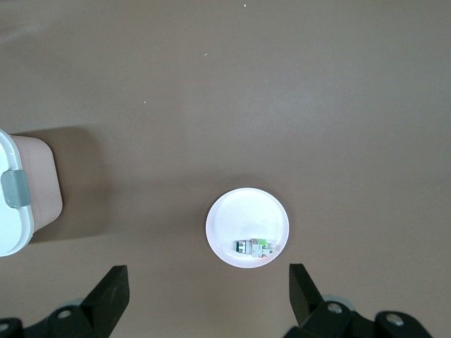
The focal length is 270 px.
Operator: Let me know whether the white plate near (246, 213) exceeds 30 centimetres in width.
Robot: No
